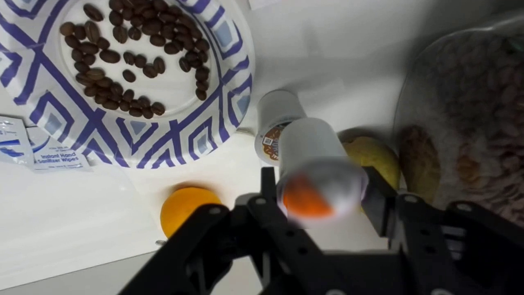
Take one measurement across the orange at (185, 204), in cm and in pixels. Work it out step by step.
True span ≈ 5.3 cm
Endpoints: (160, 222), (208, 190)
Span in the image = √((208 - 160)² + (222 - 190)²) = 58 px
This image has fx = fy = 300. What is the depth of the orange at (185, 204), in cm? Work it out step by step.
Distance from the camera = focal length · true span / span in the image = 300 · 5.3 / 58 = 27.4 cm
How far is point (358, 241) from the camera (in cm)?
41.7
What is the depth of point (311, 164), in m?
0.141
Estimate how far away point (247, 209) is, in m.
0.124
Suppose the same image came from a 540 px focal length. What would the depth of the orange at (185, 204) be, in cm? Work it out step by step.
Distance from the camera = focal length · true span / span in the image = 540 · 5.3 / 58 = 49.3 cm
